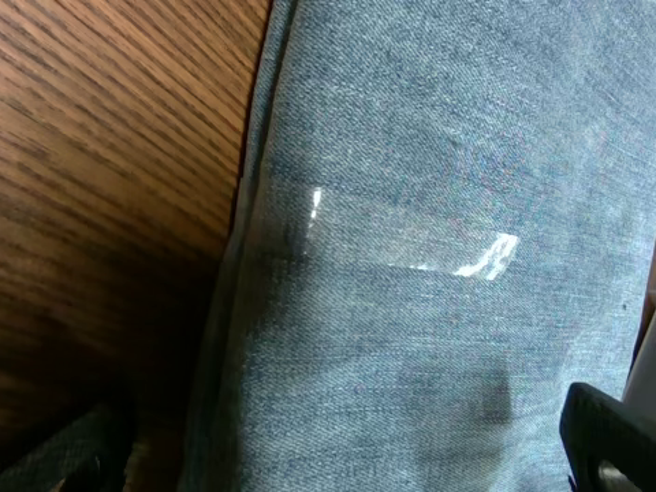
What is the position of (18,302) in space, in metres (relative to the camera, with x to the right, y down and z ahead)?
(-0.058, 0.011, 0.085)

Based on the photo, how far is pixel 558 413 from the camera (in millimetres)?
136

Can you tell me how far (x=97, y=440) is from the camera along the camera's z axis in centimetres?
8.4

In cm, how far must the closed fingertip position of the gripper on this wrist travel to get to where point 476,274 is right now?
4.3

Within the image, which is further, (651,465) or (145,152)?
(145,152)

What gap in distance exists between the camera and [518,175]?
108mm

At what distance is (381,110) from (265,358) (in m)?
0.051

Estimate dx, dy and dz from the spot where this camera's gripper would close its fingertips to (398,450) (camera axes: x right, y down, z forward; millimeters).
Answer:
(12, 13, 5)

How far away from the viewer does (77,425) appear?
0.078m

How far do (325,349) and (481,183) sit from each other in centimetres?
5.2

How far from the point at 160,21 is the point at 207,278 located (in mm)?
56

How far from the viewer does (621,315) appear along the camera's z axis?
0.149m

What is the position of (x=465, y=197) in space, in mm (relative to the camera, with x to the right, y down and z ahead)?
(31, -11, 99)

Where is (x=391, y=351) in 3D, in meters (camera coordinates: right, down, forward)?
(0.014, 0.023, 0.096)

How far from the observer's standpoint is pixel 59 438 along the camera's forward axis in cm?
7.4

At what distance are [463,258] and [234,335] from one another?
55mm

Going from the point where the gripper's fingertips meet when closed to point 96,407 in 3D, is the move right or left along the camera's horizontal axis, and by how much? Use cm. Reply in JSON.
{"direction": "left", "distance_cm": 4.7}

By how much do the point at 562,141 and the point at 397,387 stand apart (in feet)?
0.260

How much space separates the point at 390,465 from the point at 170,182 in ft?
0.261

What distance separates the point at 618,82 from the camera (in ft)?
0.419

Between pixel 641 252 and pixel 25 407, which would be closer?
pixel 25 407

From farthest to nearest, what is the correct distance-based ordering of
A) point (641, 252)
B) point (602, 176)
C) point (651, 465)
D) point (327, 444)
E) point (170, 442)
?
point (641, 252), point (602, 176), point (170, 442), point (327, 444), point (651, 465)

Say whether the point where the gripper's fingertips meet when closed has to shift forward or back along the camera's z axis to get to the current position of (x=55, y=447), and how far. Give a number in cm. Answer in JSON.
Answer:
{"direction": "back", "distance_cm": 2.2}

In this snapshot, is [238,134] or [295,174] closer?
[295,174]

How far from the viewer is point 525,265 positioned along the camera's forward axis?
0.379ft

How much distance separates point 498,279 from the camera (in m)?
0.110

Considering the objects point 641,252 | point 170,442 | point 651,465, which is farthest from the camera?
point 641,252
